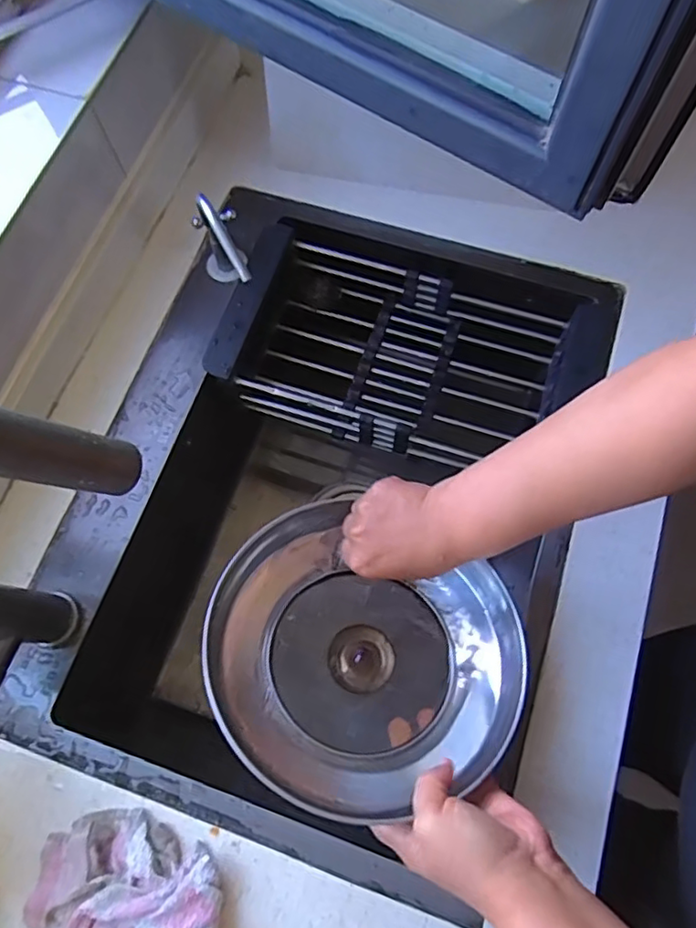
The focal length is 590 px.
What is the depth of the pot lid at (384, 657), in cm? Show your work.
Opposite edges: (357, 489), (357, 825)
Physical span ≈ 27.0 cm
Span in the image = 825 − 489 = 336 px
Depth = focal length × physical span / span in the image = 590 × 27.0 / 336 = 47.4 cm
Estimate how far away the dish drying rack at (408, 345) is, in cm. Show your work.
Opposite edges: (236, 286), (584, 389)
Physical span ≈ 39.8 cm
Span in the image = √((584 − 236)² + (389 − 286)²) = 363 px
Depth = focal length × physical span / span in the image = 590 × 39.8 / 363 = 64.7 cm
